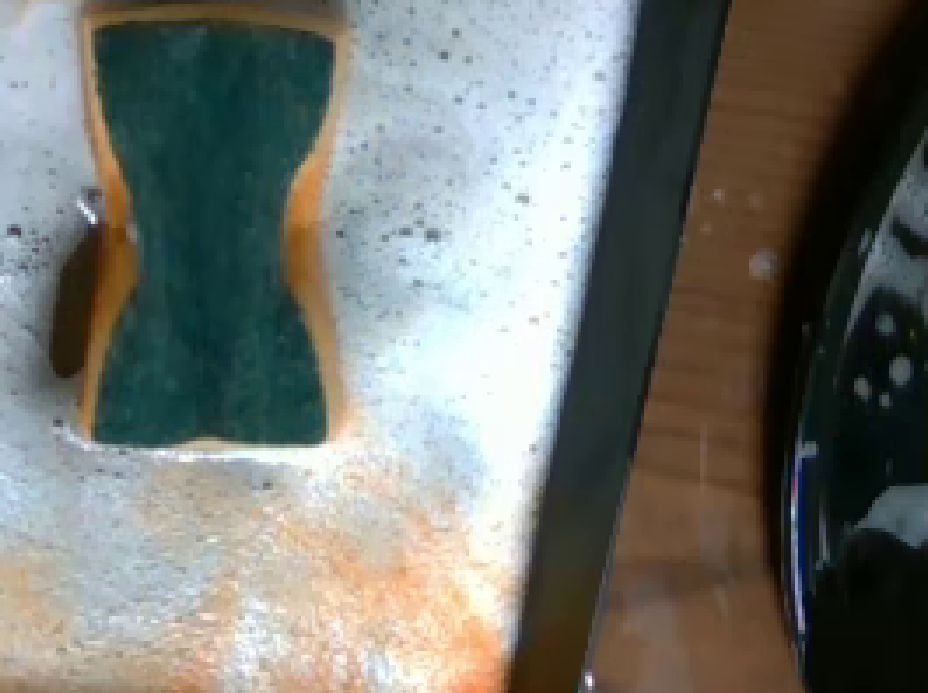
In real life, the sponge located at column 208, row 232 is about 4 inches long.
Width-wise, the sponge located at column 208, row 232 comes in at 2 inches.
As the crow flies, the sponge located at column 208, row 232 to the pan located at column 632, row 222 is 4 inches.
The pan located at column 632, row 222 sits 10 inches from the camera.
The sponge located at column 208, row 232 sits 9 inches from the camera.
